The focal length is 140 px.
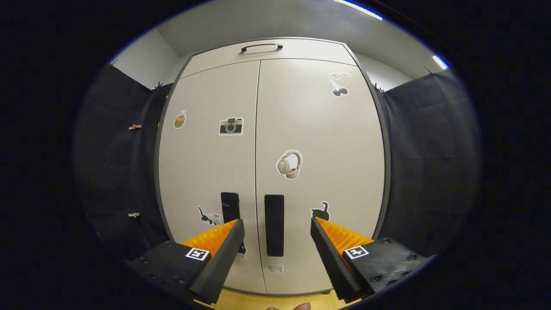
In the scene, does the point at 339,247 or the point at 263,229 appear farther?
the point at 263,229

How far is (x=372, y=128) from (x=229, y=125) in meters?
0.304

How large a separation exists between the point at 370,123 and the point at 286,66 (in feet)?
0.818

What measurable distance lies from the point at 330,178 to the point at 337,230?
140mm

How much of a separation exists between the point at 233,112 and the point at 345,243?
1.007 feet

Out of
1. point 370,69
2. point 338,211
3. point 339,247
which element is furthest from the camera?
point 370,69

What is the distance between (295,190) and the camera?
0.242 meters

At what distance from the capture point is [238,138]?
10.38 inches

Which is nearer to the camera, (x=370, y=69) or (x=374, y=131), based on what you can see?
(x=374, y=131)

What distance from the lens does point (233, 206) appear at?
0.245 m

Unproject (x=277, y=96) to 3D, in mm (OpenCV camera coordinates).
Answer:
(3, -146, 262)

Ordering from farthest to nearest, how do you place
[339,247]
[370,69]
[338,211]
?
[370,69], [338,211], [339,247]

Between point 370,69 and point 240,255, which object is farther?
point 370,69

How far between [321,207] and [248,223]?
14.8 cm

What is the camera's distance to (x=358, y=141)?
0.786ft

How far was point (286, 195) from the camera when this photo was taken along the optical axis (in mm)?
242

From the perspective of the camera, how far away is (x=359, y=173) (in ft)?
0.768

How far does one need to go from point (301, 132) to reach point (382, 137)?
18.7 cm

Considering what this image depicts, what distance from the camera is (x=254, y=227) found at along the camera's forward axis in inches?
9.60

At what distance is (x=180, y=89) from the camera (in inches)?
10.80

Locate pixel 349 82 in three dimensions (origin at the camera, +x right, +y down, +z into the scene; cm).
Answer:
(17.7, -21.0, 25.3)

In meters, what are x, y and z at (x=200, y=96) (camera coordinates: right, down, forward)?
(-0.196, -0.183, 0.286)

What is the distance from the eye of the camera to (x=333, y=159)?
241 millimetres
